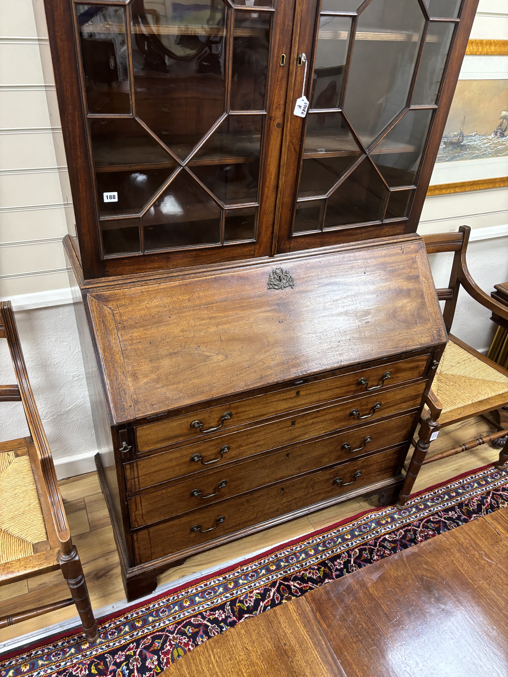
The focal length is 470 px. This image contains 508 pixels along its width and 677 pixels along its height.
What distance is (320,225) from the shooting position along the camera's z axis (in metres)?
1.56

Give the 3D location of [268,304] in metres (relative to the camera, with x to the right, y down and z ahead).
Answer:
(0.05, -0.11, 1.52)

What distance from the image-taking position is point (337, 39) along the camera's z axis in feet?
4.21

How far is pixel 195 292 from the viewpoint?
4.71 ft

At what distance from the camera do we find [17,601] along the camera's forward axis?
5.71 ft

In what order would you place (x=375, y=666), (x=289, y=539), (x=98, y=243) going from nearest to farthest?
(x=375, y=666) < (x=98, y=243) < (x=289, y=539)

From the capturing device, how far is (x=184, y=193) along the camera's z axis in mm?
1338

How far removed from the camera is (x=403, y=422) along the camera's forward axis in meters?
1.93

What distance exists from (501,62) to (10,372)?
7.91 feet

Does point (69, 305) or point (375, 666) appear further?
point (69, 305)

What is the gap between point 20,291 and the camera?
1.70 metres

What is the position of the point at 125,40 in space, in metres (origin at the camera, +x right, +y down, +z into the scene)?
(-0.30, -0.69, 1.09)

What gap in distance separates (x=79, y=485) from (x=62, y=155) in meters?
1.51

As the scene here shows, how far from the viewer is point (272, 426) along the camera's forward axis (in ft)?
5.27

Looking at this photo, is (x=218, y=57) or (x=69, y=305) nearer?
(x=218, y=57)

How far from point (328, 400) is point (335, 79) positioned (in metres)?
1.01

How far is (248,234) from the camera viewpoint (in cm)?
148

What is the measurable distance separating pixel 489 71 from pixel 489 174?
464mm

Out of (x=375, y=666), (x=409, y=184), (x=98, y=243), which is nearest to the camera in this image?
(x=375, y=666)

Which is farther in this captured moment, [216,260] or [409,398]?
[409,398]

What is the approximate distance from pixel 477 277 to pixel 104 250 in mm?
2145

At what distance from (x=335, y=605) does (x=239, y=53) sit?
1422mm

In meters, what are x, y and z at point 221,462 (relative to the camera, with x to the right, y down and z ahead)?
(-0.11, 0.42, 1.59)
